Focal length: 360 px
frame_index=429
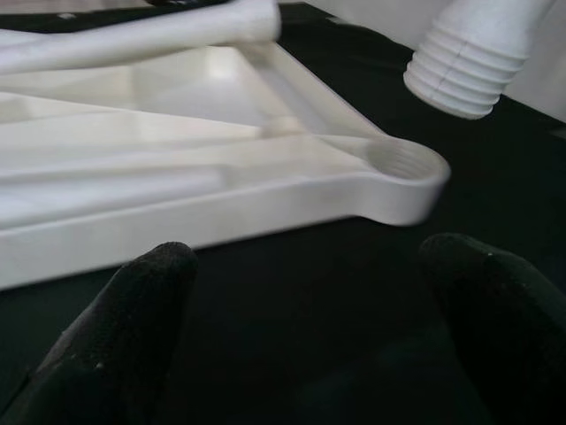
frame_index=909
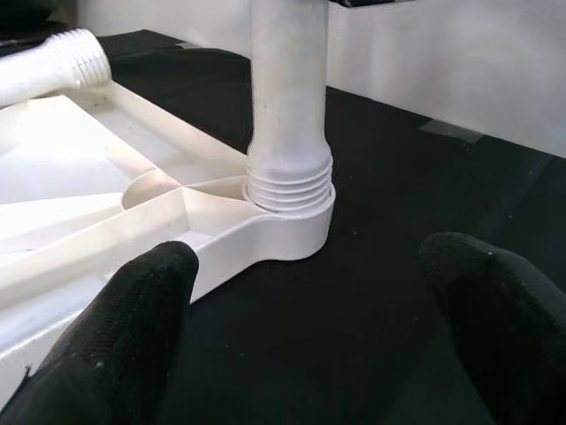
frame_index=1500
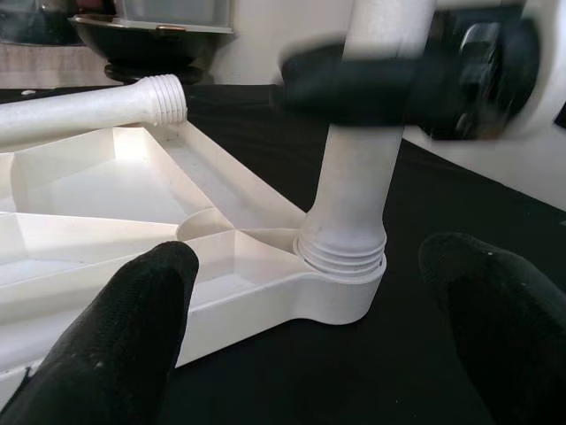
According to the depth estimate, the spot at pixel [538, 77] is thirteen centimetres from the camera.
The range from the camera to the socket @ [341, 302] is twenty centimetres.
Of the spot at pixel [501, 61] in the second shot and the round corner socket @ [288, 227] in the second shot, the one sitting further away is the spot at pixel [501, 61] in the second shot.
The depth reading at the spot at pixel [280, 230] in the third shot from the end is twenty-six centimetres.
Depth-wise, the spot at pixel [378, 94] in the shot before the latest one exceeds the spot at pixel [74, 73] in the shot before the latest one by fifteen centimetres.
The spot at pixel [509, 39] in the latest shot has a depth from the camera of thirteen centimetres.
